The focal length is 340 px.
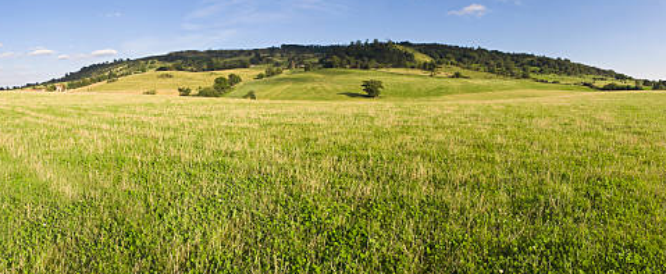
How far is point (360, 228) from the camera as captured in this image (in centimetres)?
459

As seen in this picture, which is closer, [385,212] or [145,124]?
[385,212]

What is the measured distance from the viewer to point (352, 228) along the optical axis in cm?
462

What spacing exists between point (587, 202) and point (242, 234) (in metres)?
5.52

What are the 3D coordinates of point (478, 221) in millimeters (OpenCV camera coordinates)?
(2010, 1186, 4832)

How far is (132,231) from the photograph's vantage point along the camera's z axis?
4077mm

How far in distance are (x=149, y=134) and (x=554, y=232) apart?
1373cm

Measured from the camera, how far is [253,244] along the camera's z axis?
13.2ft

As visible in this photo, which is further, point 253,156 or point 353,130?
point 353,130

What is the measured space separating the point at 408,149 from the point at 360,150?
1463 millimetres

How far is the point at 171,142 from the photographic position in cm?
1135

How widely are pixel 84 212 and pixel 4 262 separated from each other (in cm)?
167

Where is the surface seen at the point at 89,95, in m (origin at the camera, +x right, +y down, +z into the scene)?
(-43.56, -7.45, 57.09)

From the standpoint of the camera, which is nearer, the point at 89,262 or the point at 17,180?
the point at 89,262

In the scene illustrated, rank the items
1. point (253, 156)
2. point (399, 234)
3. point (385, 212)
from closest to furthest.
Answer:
point (399, 234) → point (385, 212) → point (253, 156)

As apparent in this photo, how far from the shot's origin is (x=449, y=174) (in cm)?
745

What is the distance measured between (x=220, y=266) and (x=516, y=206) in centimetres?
470

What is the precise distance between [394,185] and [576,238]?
9.33 ft

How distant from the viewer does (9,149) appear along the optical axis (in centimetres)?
961

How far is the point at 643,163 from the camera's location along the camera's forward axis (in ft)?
31.1

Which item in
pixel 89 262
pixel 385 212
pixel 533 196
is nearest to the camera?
pixel 89 262

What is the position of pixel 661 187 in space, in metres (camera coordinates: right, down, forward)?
(6.11, 0.95, 6.82)

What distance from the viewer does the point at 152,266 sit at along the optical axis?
3.43 meters
